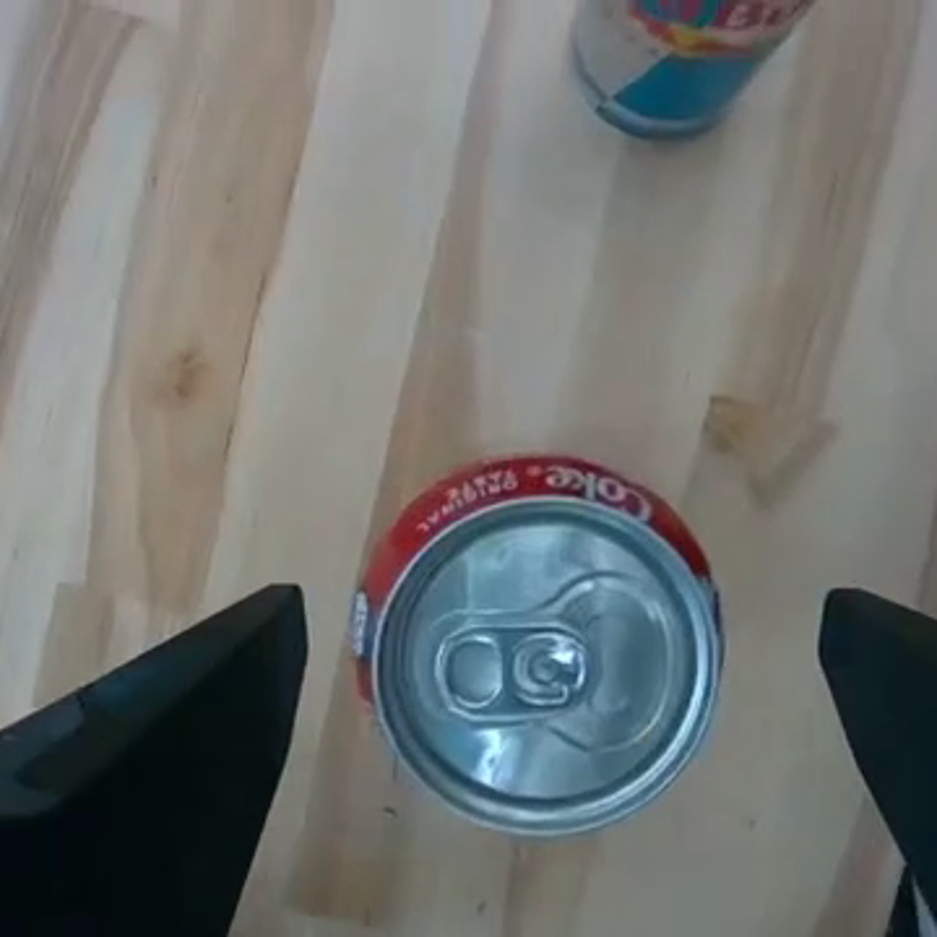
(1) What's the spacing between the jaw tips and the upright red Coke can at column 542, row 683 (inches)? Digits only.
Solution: 1.0
